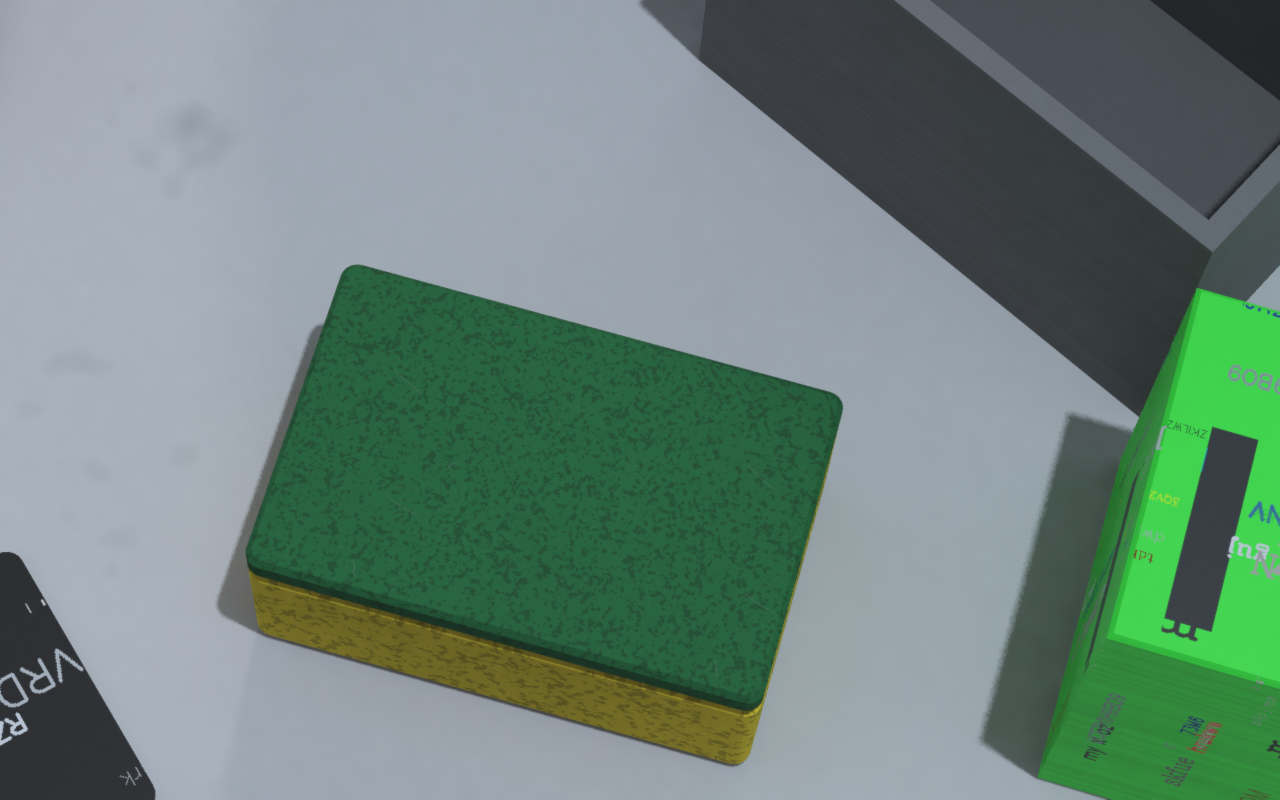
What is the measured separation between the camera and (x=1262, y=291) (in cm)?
64.0

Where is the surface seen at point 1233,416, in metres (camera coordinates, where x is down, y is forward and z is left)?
(0.003, 0.548, -0.094)

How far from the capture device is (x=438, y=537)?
1.887 ft

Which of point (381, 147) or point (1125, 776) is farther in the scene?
point (381, 147)

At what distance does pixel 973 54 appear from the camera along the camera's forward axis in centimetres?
57.8

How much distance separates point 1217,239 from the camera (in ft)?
1.86

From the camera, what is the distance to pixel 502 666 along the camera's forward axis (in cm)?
58.4

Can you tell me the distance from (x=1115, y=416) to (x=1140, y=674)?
3.73 inches

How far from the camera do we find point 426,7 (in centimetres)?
65.6

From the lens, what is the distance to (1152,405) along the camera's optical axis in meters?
0.58

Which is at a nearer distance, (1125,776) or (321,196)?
(1125,776)

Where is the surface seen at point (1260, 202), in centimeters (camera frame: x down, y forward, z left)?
(-3.2, 57.1, -10.2)

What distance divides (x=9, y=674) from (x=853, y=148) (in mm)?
178

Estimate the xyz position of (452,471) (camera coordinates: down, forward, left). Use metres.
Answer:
(0.012, 0.580, 0.031)

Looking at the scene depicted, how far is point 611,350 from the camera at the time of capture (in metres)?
0.59

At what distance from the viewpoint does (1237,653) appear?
533mm

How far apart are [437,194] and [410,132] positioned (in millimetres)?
14

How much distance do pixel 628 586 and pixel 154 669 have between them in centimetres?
8.8

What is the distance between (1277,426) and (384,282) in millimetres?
153

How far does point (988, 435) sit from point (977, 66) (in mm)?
79
